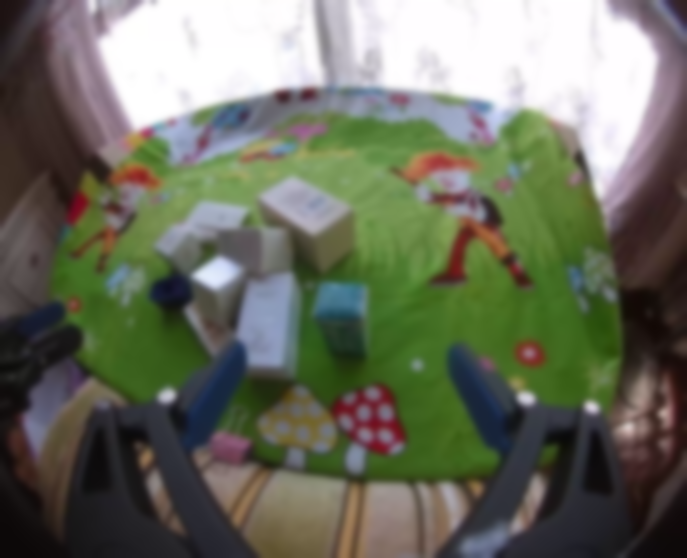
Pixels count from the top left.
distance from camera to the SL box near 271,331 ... 184 millimetres
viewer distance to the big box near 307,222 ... 225 millimetres
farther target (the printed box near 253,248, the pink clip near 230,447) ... The printed box
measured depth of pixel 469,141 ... 394 millimetres
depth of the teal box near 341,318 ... 149 millimetres
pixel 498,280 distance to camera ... 233 millimetres
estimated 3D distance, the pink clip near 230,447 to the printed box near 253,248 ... 160 millimetres
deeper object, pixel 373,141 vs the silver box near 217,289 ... Pixel 373,141
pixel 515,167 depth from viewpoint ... 309 millimetres
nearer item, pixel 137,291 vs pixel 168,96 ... Pixel 137,291
